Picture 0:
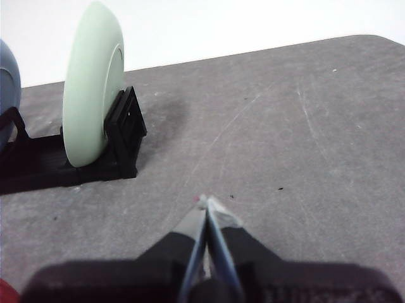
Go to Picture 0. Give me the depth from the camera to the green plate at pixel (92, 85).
Roughly 0.284 m.
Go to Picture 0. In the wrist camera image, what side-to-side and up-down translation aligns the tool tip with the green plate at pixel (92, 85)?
Left: 0.114 m, up: 0.030 m.
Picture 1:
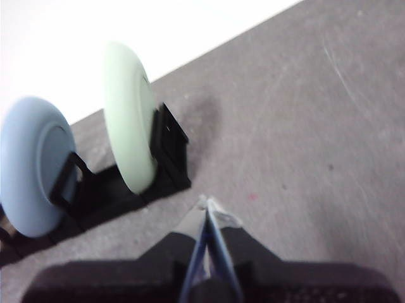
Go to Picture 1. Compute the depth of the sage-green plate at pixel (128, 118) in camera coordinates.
Roughly 0.311 m.
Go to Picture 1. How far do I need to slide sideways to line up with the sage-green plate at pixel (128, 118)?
Left: 0.085 m.
